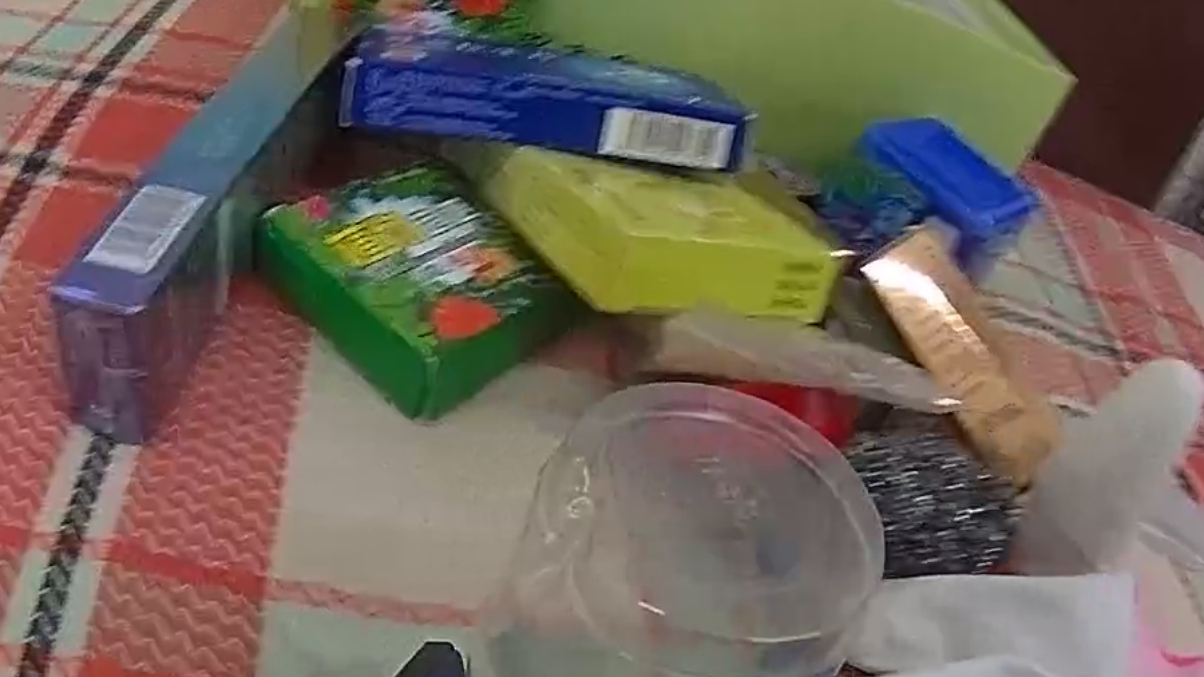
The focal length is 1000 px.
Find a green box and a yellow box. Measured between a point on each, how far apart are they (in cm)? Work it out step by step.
Green box: pixel (408, 277), depth ≈ 23.3 cm
Yellow box: pixel (638, 240), depth ≈ 22.1 cm
Difference in the image plane ≈ 5.5 cm
Depth difference = 23.3 - 22.1 = 1.2 cm
Distance = √(difference in the image plane² + depth difference²) = √(5.5² + 1.2²) = 5.6 cm
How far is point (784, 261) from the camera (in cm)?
24.0
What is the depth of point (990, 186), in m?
0.314
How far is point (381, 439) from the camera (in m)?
0.221
